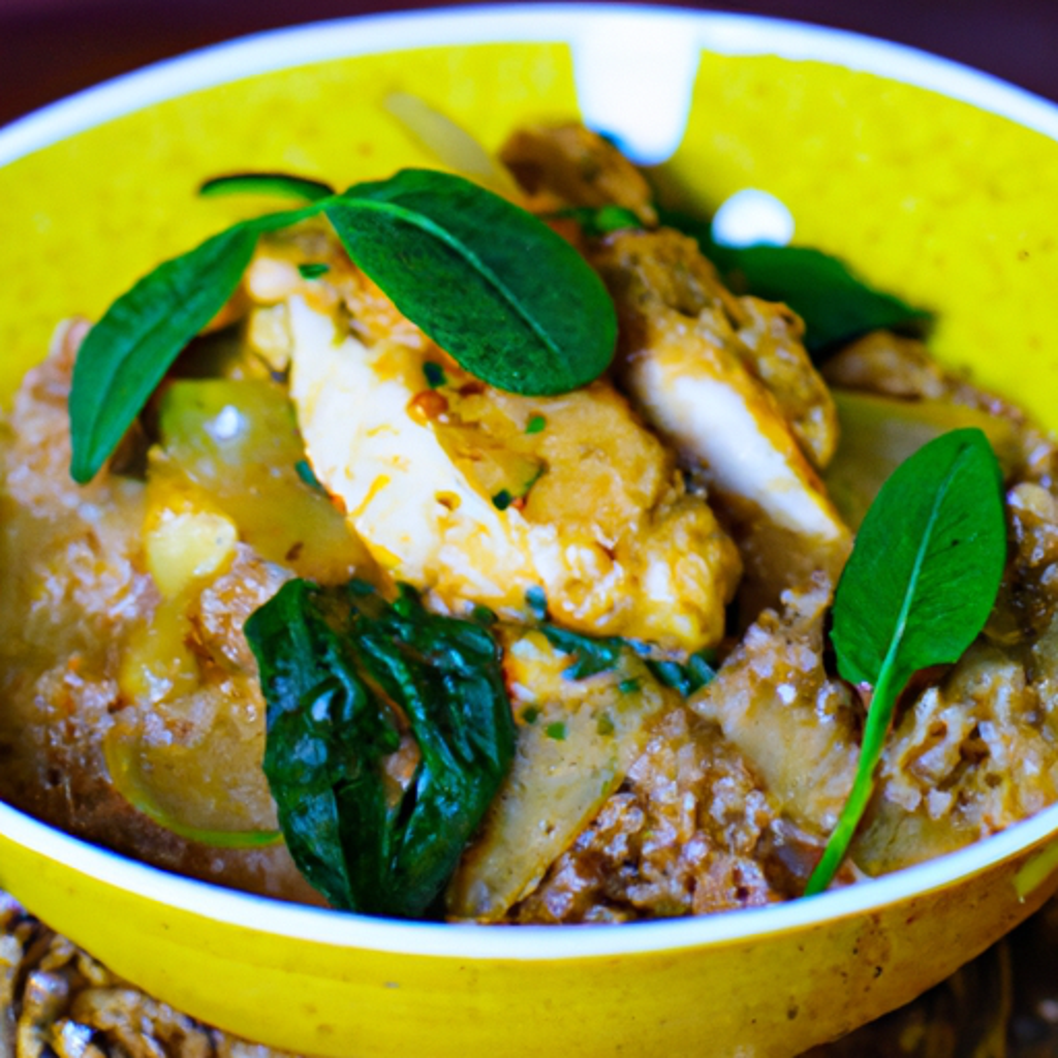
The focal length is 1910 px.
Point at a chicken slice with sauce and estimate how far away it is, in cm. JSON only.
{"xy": [496, 478], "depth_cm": 23.4}
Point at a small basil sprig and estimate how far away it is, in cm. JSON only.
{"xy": [418, 269], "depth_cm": 23.5}
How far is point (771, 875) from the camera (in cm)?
21.9
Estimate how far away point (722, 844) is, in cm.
22.1
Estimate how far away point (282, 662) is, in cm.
22.6
